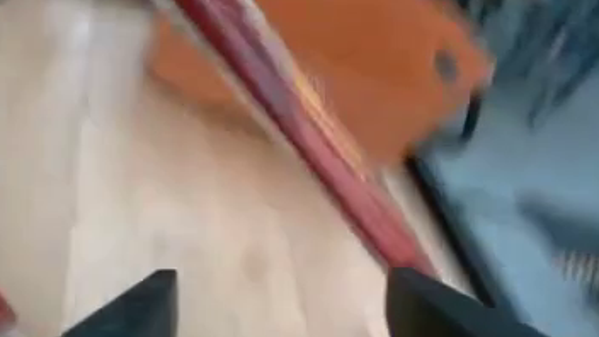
Q1. Say the depth of point column 582, row 29. (in m) Number only.
A1. 3.63

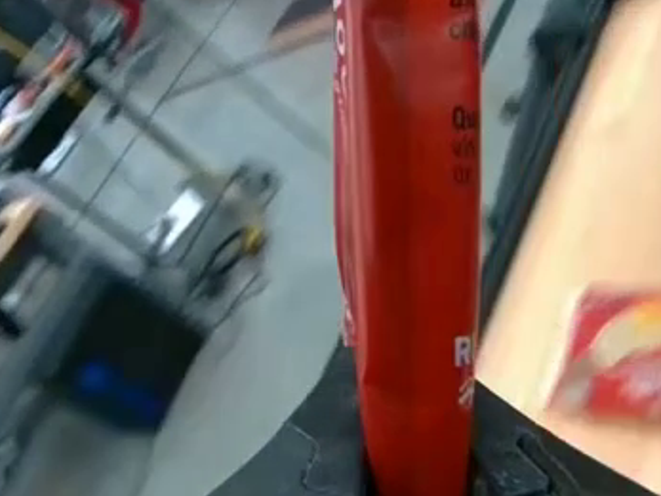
Q2. Say the depth of point column 69, row 397. (in m) Number only.
A2. 2.29

